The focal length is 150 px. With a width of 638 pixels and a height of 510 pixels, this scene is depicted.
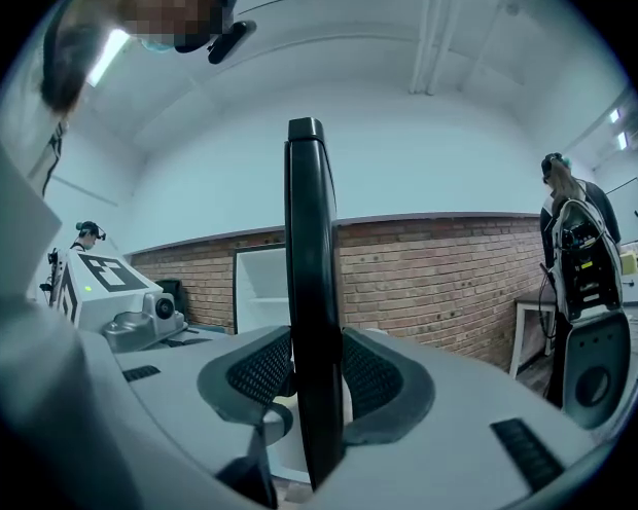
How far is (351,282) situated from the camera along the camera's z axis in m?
0.951

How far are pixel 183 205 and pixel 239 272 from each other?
1194mm

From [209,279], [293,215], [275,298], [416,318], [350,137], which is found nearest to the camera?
[293,215]

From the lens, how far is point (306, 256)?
108 millimetres

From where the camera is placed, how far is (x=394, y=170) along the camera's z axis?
899 mm

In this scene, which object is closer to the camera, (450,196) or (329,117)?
(450,196)

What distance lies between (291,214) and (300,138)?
0.073 meters

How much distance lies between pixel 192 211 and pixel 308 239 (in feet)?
4.968

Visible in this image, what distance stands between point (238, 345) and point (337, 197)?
95.7 cm

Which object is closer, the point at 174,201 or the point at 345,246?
the point at 345,246

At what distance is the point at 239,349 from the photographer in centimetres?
6.8

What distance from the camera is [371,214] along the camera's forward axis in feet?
2.895

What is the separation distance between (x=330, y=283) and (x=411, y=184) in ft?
3.519

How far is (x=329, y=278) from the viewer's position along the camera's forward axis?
4.20 inches

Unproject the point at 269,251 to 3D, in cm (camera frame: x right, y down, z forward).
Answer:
(-18.9, -1.3, 57.2)

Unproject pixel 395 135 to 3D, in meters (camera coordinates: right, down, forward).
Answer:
(0.584, -0.900, 0.933)

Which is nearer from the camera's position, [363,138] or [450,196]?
[450,196]

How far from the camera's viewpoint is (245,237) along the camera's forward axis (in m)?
1.111

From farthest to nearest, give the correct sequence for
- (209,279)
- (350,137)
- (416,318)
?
(209,279)
(350,137)
(416,318)

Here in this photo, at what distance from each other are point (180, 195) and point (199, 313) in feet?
3.736

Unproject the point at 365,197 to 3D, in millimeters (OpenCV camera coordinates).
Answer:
(287, -348, 900)

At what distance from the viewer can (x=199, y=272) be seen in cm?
113.5

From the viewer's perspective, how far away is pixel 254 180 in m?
1.036
